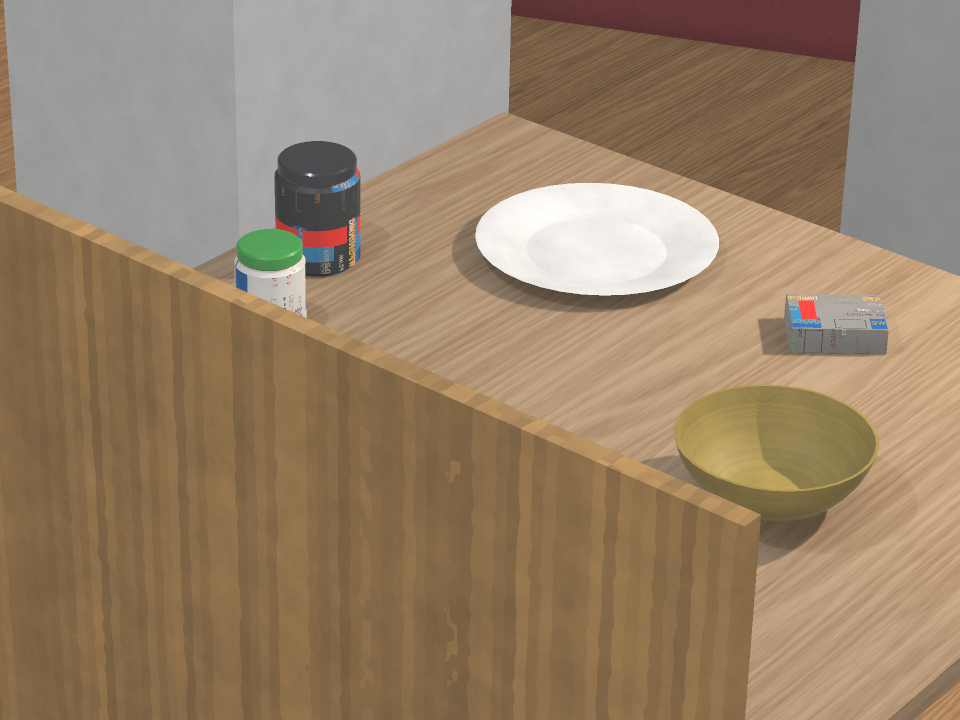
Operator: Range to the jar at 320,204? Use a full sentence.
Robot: The distance between the camera and the jar at 320,204 comes out to 290 cm.
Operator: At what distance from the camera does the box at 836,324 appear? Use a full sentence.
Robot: Relative to the camera, the box at 836,324 sits at a depth of 282 cm.
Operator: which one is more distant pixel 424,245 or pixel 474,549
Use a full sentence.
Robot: Comparing how far pixel 424,245 and pixel 474,549 are from the camera, the farther is pixel 424,245.
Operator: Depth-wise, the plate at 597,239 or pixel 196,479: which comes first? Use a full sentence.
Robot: Between the plate at 597,239 and pixel 196,479, the one more in the foreground is pixel 196,479.
